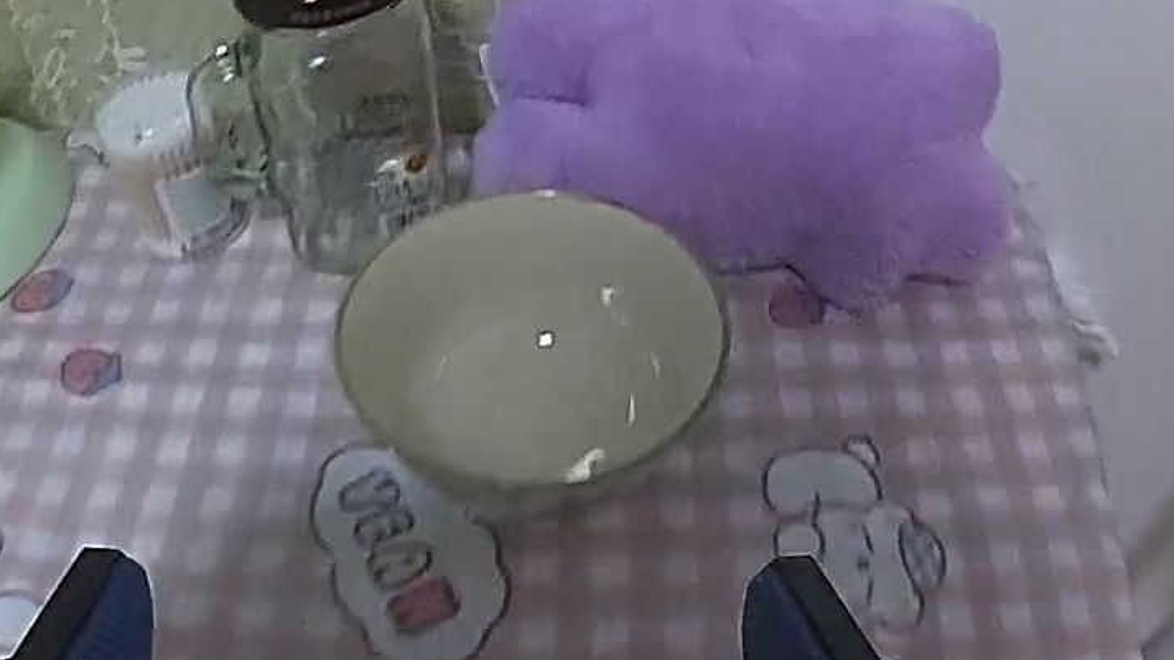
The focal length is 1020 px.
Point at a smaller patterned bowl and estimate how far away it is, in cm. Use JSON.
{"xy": [531, 343], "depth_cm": 36.4}
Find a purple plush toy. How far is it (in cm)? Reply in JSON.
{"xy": [804, 127], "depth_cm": 36.5}
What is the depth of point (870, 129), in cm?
36.2
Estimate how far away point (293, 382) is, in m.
0.41
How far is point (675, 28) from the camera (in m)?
0.38
